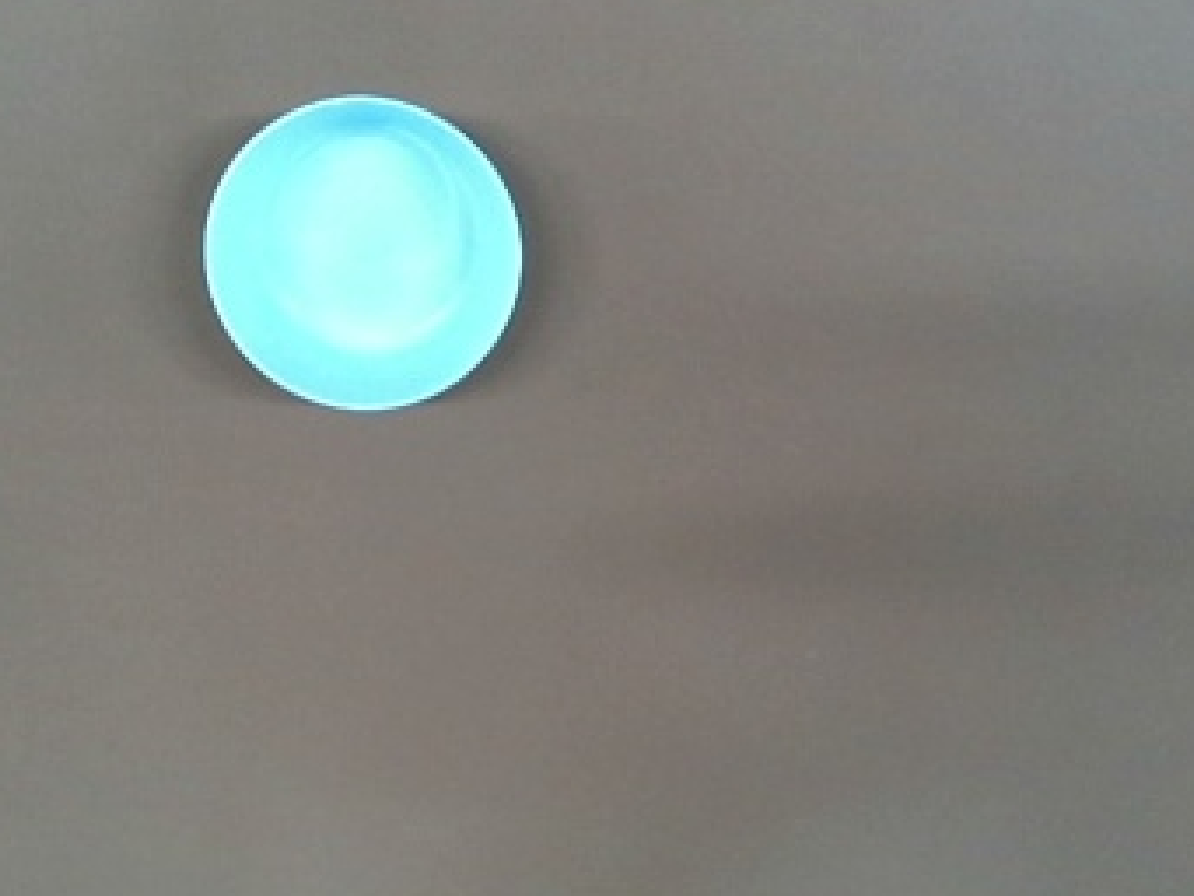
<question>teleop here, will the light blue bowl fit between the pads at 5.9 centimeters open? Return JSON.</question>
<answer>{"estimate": false}</answer>
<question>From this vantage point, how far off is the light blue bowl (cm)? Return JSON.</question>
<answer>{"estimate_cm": 55.4}</answer>
